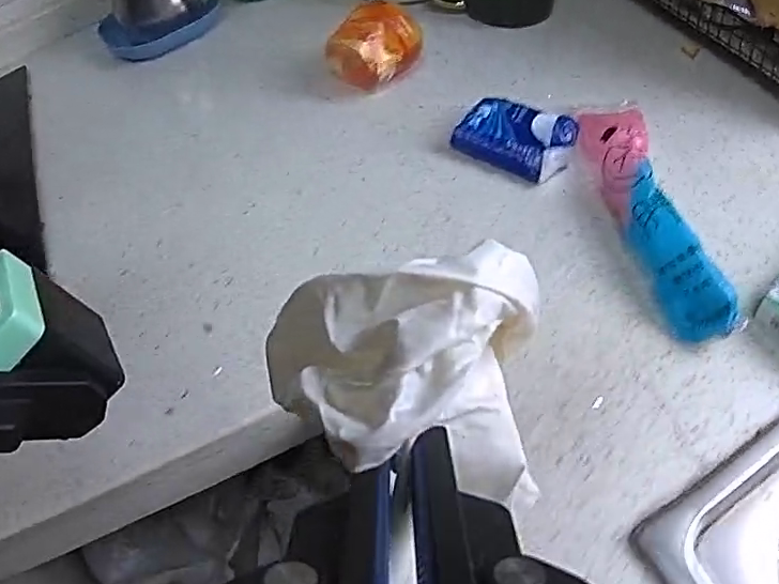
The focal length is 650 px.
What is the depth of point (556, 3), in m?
0.552
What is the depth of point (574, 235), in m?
0.385
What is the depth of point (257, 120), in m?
0.481
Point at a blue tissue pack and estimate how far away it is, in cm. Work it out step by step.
Pixel: (525, 140)
Opposite edges: (465, 113), (569, 157)
Size in the image = √((569 − 465)² + (157 − 113)²) = 113 px
Physical size ≈ 7.5 cm
Depth = focal length × physical size ÷ size in the image = 650 × 7.5 ÷ 113 = 43.1 cm
